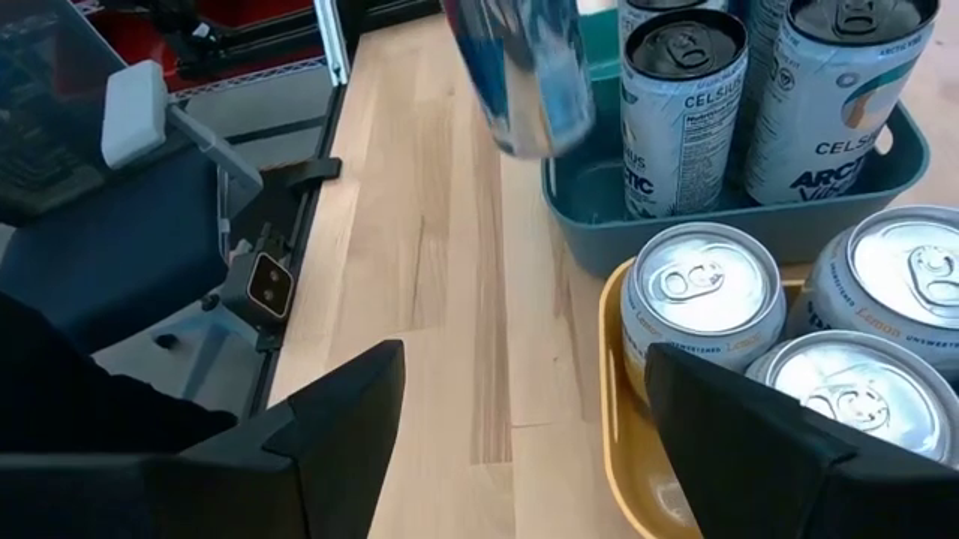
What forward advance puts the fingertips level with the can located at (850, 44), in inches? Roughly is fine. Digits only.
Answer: 5
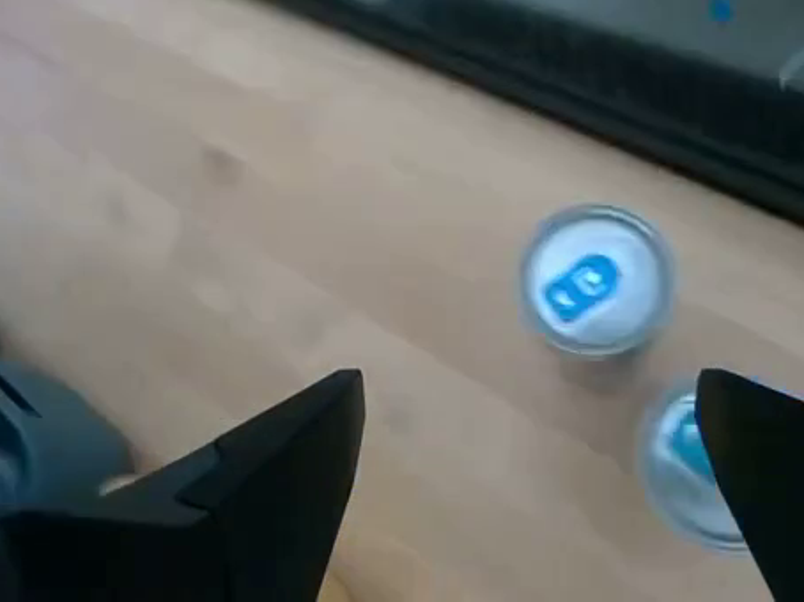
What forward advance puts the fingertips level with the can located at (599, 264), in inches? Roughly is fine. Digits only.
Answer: 3
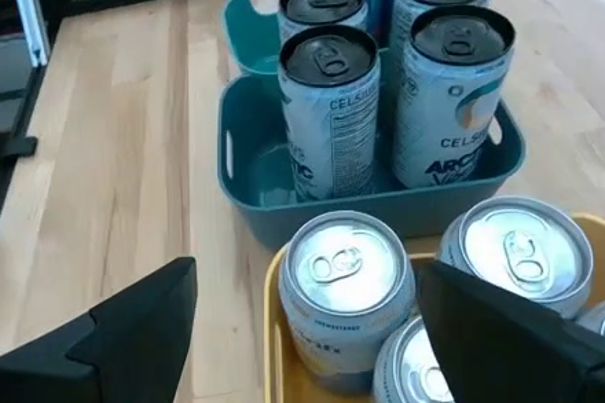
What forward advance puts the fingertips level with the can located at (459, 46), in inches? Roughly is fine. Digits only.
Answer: 6
